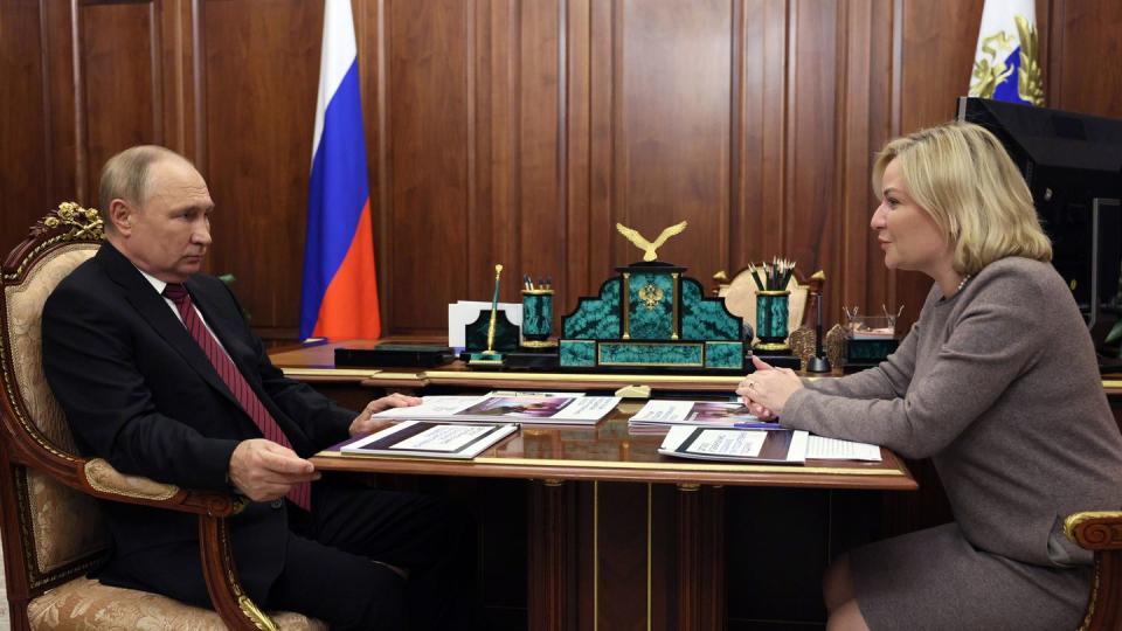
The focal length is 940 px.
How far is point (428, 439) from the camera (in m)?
1.701
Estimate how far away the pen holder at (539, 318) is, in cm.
286.1
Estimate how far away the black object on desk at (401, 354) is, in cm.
280.1
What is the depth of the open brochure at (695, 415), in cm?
200.5
